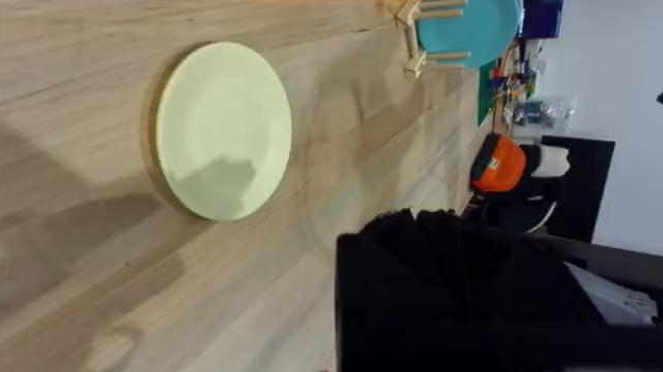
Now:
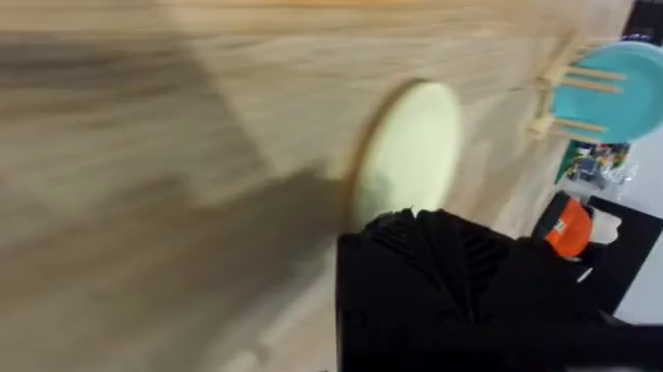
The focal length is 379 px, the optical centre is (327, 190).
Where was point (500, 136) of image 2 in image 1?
[363, 77]
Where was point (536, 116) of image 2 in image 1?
[409, 56]
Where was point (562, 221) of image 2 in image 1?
[495, 159]
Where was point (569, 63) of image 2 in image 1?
[421, 1]
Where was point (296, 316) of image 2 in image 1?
[128, 259]
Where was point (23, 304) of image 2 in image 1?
out of view
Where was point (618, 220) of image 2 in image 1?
[565, 151]
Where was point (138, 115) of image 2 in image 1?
out of view
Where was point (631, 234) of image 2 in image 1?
[583, 161]
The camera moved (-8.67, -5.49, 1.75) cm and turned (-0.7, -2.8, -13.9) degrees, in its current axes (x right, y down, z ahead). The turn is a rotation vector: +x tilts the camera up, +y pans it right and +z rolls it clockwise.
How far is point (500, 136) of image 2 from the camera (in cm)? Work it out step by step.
Match in image 1: (363, 77)
Lens distortion: small
With the camera's turn undone = (363, 77) rotated by (0.7, 2.8, 13.9) degrees = (409, 85)
Disparity in x = 409 - 500 = -91 px
Pixels from centre = 409 - 327 = 82 px
Depth = (focal length * move right - pixels from centre * move ahead) / disparity = (379 * (-8.67) - 82 * 1.75) / (-91) = (-3285.93 - 143.5) / (-91) = -3429.43 / (-91) = 37.7 cm
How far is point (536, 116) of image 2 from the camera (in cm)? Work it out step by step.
Match in image 1: (409, 56)
Lens distortion: small
With the camera's turn undone = (409, 56) rotated by (0.7, 2.8, 13.9) degrees = (460, 75)
Disparity in x = 460 - 536 = -76 px
Pixels from centre = 460 - 327 = 133 px
Depth = (focal length * move right - pixels from centre * move ahead) / disparity = (379 * (-8.67) - 133 * 1.75) / (-76) = (-3285.93 - 232.75) / (-76) = -3518.68 / (-76) = 46.3 cm
